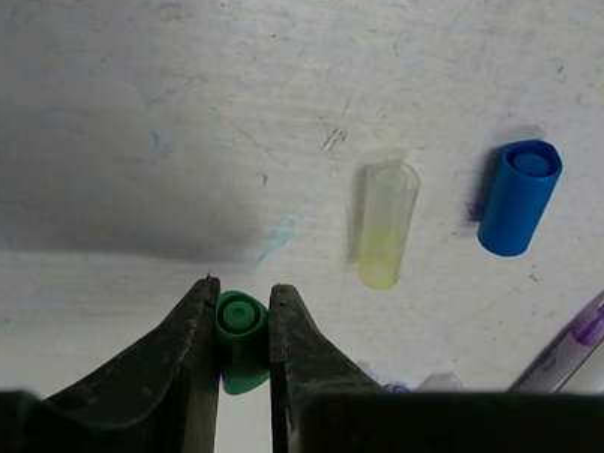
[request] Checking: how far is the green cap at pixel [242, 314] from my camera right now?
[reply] About 136 mm from the camera.
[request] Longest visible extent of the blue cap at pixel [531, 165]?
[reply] About 33 mm, I think.
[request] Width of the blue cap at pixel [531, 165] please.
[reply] Just about 14 mm.
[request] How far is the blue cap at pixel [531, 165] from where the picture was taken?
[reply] Looks like 152 mm.
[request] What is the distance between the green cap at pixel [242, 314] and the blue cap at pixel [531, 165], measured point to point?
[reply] About 84 mm, straight-line.
